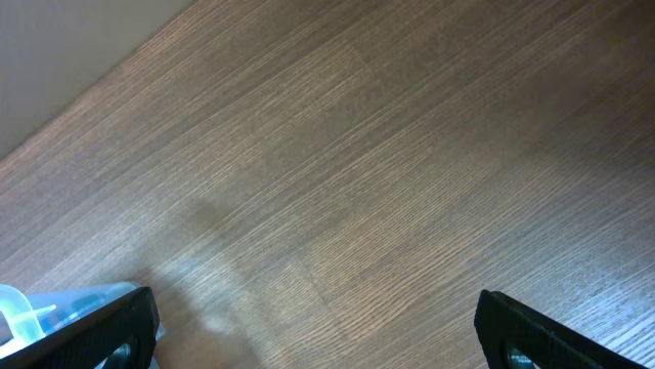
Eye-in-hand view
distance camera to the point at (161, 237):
34.3 cm
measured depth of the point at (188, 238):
33.9 cm
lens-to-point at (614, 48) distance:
31.2 cm
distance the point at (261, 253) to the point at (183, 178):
11.4 cm
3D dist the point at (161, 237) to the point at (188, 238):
3.1 cm
